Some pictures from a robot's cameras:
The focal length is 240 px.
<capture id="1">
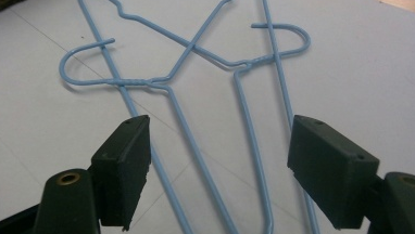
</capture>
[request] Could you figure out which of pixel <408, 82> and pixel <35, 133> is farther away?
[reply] Pixel <408, 82>
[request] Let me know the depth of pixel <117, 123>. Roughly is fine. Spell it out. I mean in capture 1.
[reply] Nineteen centimetres
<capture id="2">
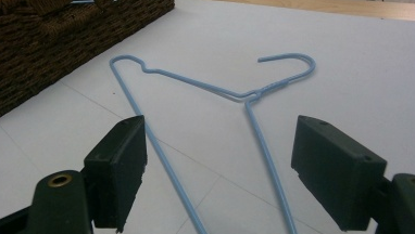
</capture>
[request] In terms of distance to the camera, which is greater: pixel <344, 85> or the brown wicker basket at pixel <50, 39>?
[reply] The brown wicker basket at pixel <50, 39>
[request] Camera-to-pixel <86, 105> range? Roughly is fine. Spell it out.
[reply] Twenty-eight centimetres
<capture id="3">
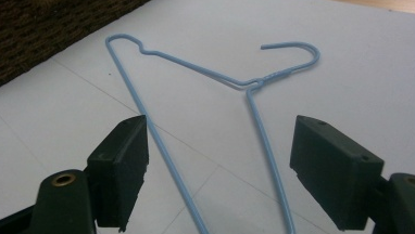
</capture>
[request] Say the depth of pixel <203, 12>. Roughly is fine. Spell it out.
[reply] Thirty-five centimetres
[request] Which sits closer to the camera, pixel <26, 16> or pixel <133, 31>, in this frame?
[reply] Pixel <26, 16>
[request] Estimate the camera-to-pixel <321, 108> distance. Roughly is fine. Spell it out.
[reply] Twenty-one centimetres
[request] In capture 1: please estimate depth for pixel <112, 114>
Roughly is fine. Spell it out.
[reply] Nineteen centimetres
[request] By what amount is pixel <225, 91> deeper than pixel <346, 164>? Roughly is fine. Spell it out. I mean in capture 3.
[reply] Seventeen centimetres
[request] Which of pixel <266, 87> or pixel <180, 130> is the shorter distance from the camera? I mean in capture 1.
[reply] Pixel <180, 130>
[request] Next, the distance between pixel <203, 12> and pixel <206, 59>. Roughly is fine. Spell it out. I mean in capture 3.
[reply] Twelve centimetres
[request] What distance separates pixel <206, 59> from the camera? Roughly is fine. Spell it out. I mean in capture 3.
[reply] Twenty-eight centimetres
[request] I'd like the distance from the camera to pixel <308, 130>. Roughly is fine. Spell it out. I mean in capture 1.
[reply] Nine centimetres
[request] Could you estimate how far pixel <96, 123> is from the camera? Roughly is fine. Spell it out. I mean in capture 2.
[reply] Twenty-six centimetres
